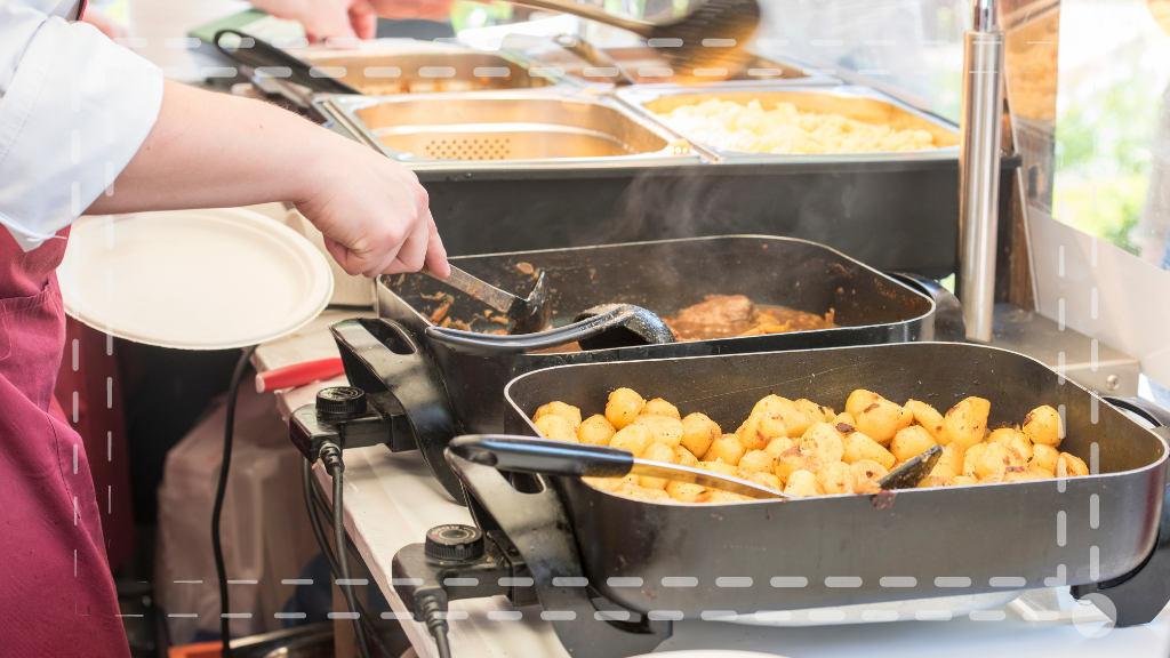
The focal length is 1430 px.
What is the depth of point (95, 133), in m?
0.677
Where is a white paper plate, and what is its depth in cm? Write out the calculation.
Position in the image: (193, 279)
Edge pixels: (57, 272), (331, 283)
Span in pixels = √((331 − 57)² + (283 − 272)²) = 274 px
Actual span ≈ 21.5 cm
Distance = focal length × actual span / span in pixels = 1430 × 21.5 / 274 = 112.2 cm
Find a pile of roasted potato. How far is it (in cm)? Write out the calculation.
Position in the image: (814, 444)
Edge pixels: (537, 426), (1080, 459)
Span in pixels = √((1080 − 537)² + (459 − 426)²) = 544 px
Actual span ≈ 29.0 cm
Distance = focal length × actual span / span in pixels = 1430 × 29.0 / 544 = 76.2 cm
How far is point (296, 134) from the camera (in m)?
0.752
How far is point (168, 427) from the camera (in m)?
1.575
